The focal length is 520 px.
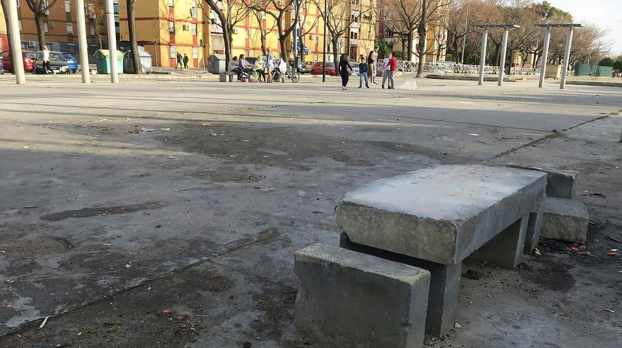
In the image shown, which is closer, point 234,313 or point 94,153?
point 234,313

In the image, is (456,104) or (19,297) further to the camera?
(456,104)

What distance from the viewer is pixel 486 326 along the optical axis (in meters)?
2.94

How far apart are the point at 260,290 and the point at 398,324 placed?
115 cm

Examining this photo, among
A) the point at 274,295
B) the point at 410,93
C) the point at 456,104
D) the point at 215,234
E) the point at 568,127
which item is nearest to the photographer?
the point at 274,295

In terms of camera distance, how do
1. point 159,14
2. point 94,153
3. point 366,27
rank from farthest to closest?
1. point 366,27
2. point 159,14
3. point 94,153

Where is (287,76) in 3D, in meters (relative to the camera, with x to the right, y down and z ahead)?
(-1.51, -6.32, 34.26)

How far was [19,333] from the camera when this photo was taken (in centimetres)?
269

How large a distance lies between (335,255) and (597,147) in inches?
342

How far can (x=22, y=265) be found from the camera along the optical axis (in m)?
3.54

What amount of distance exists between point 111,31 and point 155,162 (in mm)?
20639

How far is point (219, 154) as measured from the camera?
7.78m

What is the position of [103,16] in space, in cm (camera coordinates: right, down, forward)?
(-2301, -1752, 5904)

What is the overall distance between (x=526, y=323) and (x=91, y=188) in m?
4.47

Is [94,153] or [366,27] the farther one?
[366,27]

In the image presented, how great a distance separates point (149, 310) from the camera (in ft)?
9.77

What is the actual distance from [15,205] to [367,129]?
7.16m

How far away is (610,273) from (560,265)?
0.33m

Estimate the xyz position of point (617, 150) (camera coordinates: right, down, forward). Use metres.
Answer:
(5.55, -0.43, 9.40)

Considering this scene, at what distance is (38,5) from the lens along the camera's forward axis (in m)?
35.2

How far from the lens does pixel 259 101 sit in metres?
16.5

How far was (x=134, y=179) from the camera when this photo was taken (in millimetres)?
6046

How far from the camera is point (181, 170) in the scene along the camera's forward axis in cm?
663
